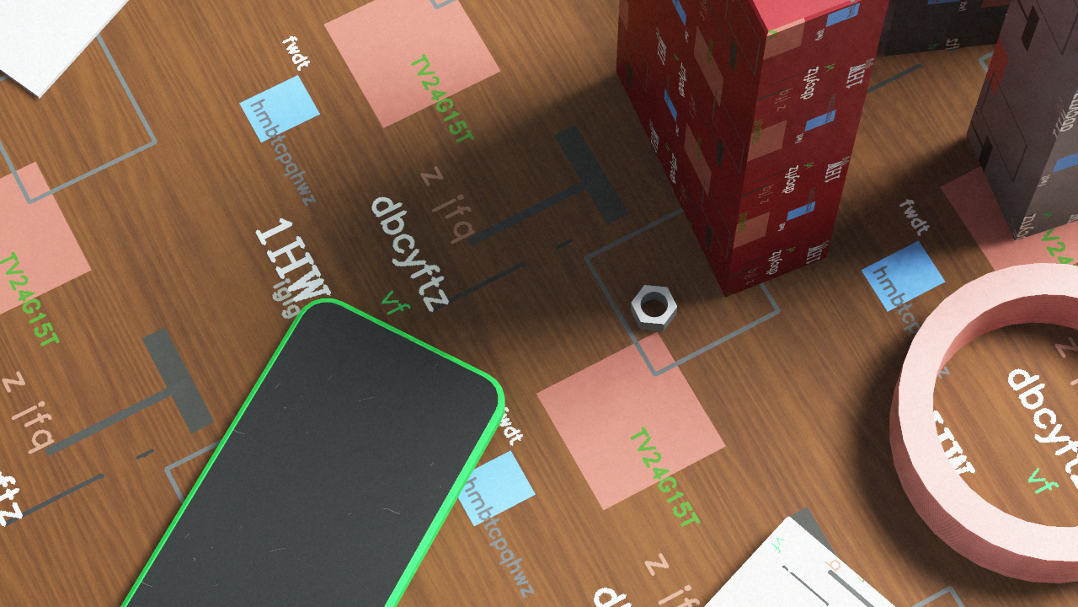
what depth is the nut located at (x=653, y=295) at 83.9 centimetres
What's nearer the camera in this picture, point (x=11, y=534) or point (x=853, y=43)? point (x=853, y=43)
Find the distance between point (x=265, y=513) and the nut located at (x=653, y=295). 14.3 centimetres
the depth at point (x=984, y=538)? 78.7 centimetres
